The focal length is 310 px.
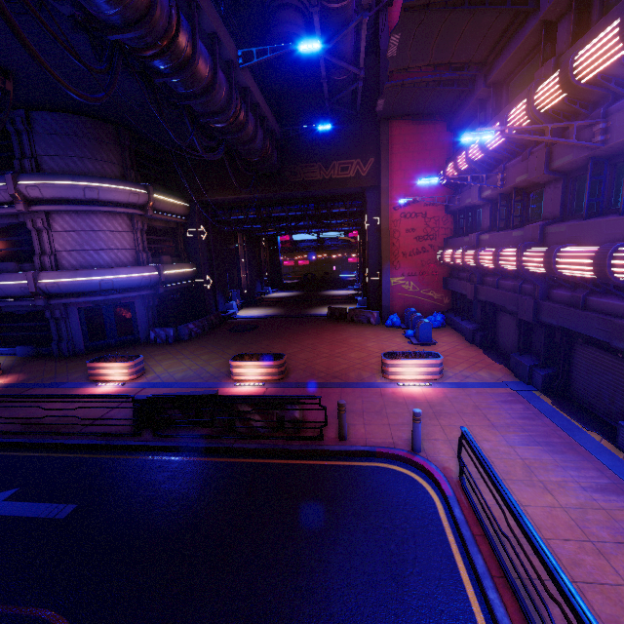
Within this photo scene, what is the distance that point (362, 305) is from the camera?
85.5 ft

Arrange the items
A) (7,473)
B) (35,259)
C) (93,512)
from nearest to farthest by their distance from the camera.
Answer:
(93,512), (7,473), (35,259)

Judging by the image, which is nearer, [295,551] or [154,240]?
[295,551]

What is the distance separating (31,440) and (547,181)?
17.8 meters

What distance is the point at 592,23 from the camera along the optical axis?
27.6ft

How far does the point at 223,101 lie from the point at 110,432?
12323 mm

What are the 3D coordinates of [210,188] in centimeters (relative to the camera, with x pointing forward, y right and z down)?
(2258, -737, -893)

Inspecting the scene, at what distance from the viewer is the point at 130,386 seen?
41.1 ft

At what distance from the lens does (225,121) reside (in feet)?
43.3

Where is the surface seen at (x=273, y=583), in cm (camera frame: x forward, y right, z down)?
(493, -61, 429)

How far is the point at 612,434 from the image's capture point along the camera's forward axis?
25.9ft

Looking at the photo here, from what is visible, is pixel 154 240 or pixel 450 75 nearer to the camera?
pixel 450 75

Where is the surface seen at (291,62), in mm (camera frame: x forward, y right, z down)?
(20109, -1351, -16056)

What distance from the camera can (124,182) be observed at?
17.0 meters

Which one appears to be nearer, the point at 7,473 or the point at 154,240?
the point at 7,473

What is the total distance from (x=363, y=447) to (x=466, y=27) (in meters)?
14.8

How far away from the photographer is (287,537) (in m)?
5.71

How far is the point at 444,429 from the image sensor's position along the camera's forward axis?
8523mm

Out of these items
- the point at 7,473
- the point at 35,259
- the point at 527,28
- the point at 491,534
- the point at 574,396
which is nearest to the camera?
the point at 491,534

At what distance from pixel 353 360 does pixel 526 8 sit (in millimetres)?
13503

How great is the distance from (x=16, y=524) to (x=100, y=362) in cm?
795

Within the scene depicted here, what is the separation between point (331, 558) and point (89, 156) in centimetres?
2043

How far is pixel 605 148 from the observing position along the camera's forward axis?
24.7 feet
